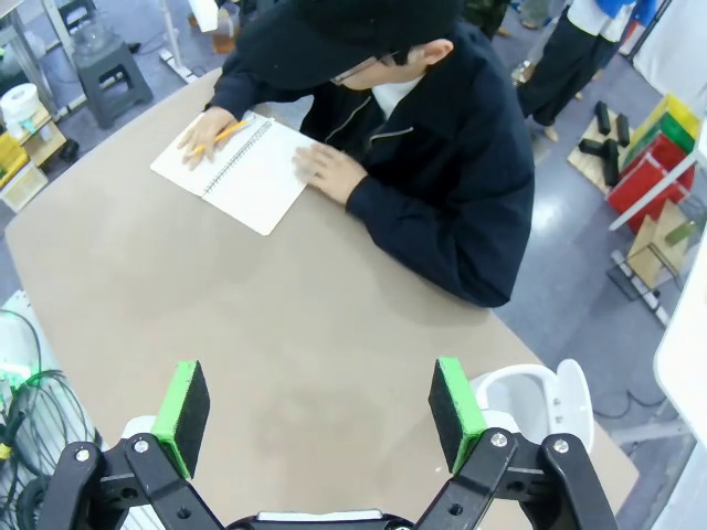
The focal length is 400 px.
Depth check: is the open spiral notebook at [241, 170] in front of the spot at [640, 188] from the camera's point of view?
yes
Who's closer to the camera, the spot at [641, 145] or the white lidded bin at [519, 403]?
the white lidded bin at [519, 403]
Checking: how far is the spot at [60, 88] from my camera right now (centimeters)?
185.5 cm
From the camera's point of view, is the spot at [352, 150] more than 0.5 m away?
yes
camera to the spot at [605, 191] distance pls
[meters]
1.904 m
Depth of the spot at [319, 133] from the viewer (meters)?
0.810 m
